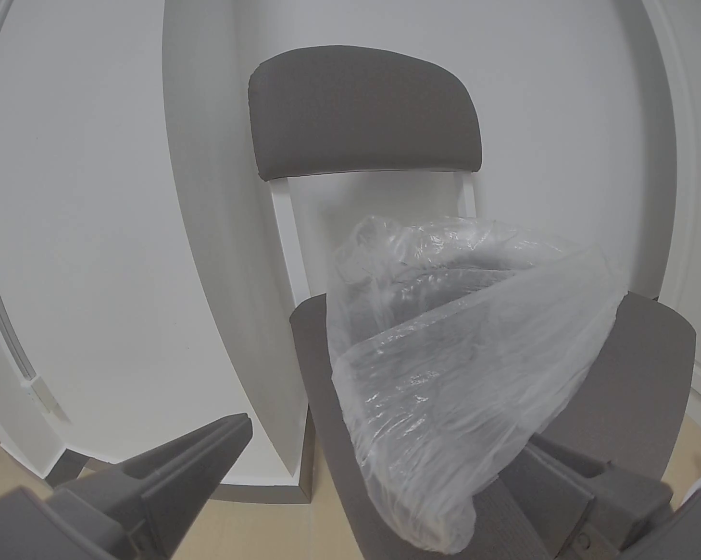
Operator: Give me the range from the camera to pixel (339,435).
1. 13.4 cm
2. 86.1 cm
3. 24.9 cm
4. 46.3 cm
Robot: 1.
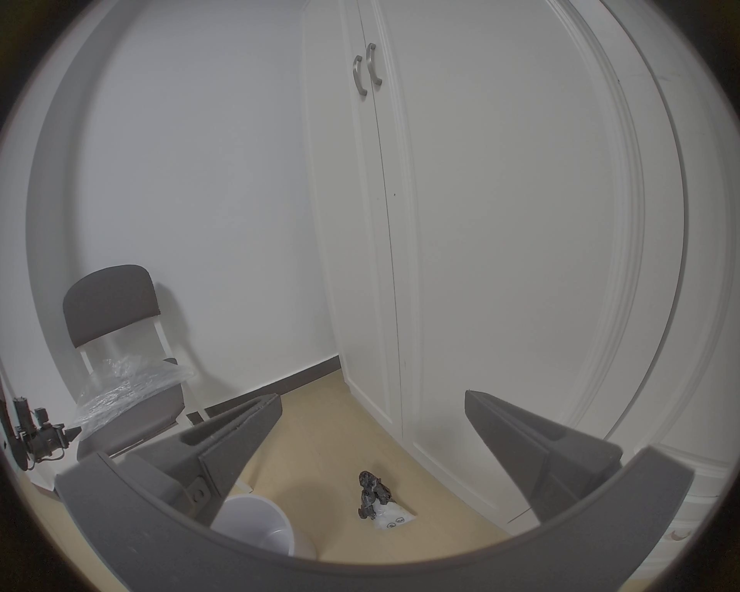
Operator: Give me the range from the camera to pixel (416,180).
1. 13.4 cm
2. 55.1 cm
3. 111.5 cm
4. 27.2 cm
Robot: 4.
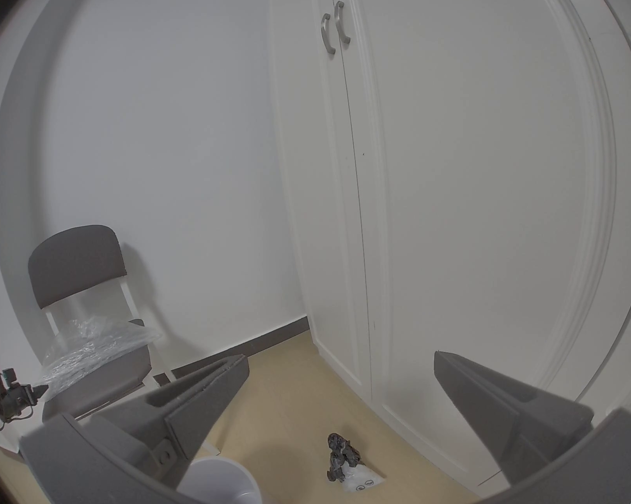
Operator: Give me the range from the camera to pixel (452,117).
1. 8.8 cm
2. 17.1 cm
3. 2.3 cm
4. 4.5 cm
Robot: 2.
